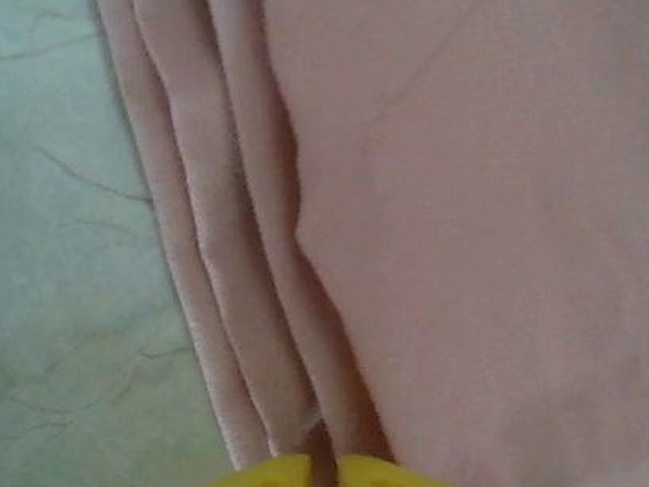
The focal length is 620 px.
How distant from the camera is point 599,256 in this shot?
14.2 cm

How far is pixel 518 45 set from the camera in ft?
0.41

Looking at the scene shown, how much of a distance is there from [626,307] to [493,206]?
0.05 m

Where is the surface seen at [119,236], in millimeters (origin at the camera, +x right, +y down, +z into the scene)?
(-28, -1, 85)

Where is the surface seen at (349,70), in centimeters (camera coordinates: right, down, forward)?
(0.4, -2.9, 10.3)

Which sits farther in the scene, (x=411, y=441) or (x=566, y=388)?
(x=566, y=388)

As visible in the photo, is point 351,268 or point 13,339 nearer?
point 13,339

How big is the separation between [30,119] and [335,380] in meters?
0.06

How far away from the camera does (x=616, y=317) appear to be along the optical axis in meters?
0.15

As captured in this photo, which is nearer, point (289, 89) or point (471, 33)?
point (289, 89)

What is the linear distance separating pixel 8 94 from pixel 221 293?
0.04 m

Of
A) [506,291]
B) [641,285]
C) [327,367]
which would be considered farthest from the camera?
[641,285]

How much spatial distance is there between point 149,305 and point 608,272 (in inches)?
4.19

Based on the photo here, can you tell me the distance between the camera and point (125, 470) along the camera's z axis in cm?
8.8

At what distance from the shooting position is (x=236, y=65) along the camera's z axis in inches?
3.60

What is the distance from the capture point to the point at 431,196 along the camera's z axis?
11.5cm

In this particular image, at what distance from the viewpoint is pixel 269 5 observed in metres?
0.09

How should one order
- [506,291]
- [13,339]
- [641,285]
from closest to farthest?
[13,339]
[506,291]
[641,285]

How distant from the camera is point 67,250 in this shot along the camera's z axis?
81mm

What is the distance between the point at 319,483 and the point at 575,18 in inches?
4.31

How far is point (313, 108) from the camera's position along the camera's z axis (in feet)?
0.32

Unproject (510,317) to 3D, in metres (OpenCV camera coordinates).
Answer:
(0.039, 0.015, 0.128)

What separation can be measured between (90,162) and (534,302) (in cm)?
9.4
